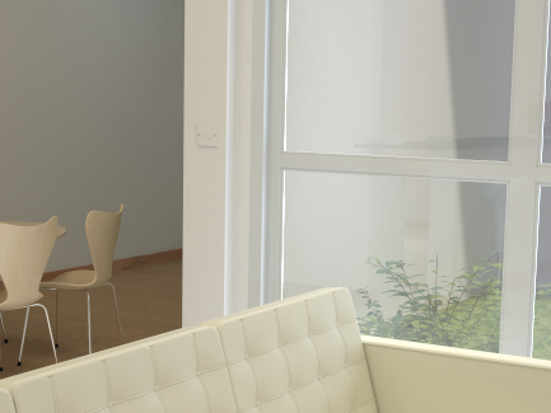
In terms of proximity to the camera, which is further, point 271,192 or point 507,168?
point 271,192

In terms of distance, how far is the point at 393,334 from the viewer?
534cm

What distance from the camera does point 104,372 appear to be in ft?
8.62

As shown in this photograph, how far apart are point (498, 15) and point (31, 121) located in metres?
4.84

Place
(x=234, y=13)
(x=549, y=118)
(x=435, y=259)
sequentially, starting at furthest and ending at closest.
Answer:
(x=234, y=13) → (x=435, y=259) → (x=549, y=118)

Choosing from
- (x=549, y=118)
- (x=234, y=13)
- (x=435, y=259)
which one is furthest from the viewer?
(x=234, y=13)

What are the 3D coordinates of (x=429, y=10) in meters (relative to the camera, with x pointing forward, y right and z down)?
(5.13, 0.70, -0.89)

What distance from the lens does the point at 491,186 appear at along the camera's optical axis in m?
5.04

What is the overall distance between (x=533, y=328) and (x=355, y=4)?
1714 mm

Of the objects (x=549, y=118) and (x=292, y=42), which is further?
(x=292, y=42)

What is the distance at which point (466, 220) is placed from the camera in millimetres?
5110

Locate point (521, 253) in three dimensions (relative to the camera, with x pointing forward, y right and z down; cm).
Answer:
(498, 109, 21)

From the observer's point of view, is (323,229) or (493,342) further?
(323,229)

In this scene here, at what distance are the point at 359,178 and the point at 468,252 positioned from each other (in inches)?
25.4

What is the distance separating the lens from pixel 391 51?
524cm

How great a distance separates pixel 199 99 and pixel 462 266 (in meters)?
1.55

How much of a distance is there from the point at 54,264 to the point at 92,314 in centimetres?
139

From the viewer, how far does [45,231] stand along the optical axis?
5824 mm

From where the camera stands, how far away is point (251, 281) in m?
5.65

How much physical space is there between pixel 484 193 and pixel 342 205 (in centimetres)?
72

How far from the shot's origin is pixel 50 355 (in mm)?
6666

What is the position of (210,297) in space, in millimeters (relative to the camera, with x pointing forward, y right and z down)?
(5675, -326, 463)

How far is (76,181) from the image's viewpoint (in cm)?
936
